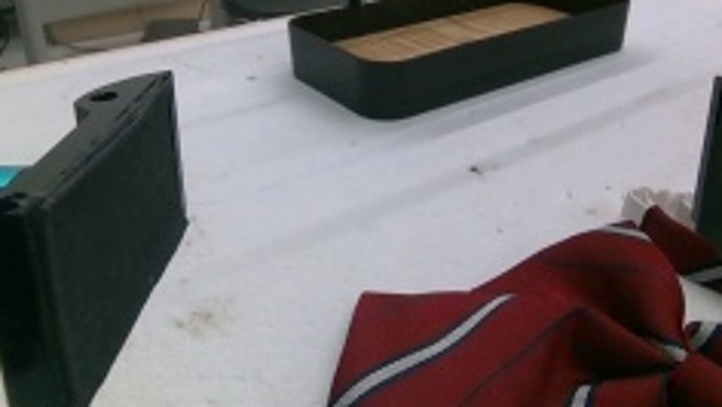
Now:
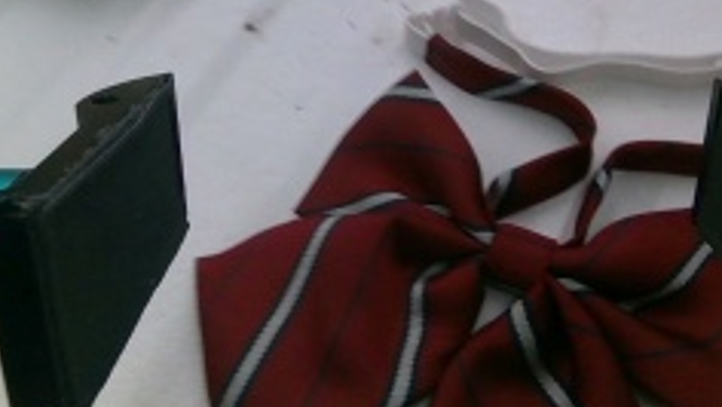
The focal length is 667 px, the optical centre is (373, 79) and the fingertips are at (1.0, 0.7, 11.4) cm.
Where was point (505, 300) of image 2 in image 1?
out of view
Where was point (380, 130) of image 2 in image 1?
[581, 251]
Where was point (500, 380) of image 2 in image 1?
out of view
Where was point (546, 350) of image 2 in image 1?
out of view
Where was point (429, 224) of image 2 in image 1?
[615, 328]
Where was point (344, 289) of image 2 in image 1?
[504, 351]
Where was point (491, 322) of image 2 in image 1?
out of view
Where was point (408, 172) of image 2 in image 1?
[602, 293]
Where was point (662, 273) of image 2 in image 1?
out of view
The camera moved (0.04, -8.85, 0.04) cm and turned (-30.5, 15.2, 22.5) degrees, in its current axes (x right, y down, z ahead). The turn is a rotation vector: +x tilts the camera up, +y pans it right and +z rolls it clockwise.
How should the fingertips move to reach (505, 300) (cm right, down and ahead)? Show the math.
Match in image 1: out of view, so can't triangulate
Depth ≈ 17.7 cm
Right of the camera = (x - centre x) × depth / focal length = (505 - 373) × 17.7 / 667 = 3.5 cm
Down from the camera = (y - centre y) × depth / focal length = (300 - 79) × 17.7 / 667 = 5.9 cm
From the fingertips = (right, down, depth) - fingertips = (3.5, 5.9, 17.7) - (1.0, 0.7, 11.4) = (2.5, 5.2, 6.3) cm
Is that point where the fingertips would close? no
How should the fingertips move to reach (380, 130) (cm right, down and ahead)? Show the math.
Match in image 1: (581, 251)
Lens distortion: small
With the camera's turn undone = (581, 251) rotated by (30.5, -15.2, -22.5) degrees = (380, -163)
Disparity in y = -163 - 130 = -293 px
Pixels from centre = -163 - 79 = -242 px
Depth = (focal length × move down - pixels from centre × move ahead) / disparity = (667 × (-8.85) - (-242) × 0.04) / (-293) = (-5902.95 - (-9.68)) / (-293) = -5893.27 / (-293) = 20.1 cm
Right of the camera = (x - centre x) × depth / focal length = (380 - 373) × 20.1 / 667 = 0.2 cm
Down from the camera = (y - centre y) × depth / focal length = (130 - 79) × 20.1 / 667 = 1.5 cm
From the fingertips = (right, down, depth) - fingertips = (0.2, 1.5, 20.1) - (1.0, 0.7, 11.4) = (-0.8, 0.8, 8.7) cm
Is that point where the fingertips would close? no
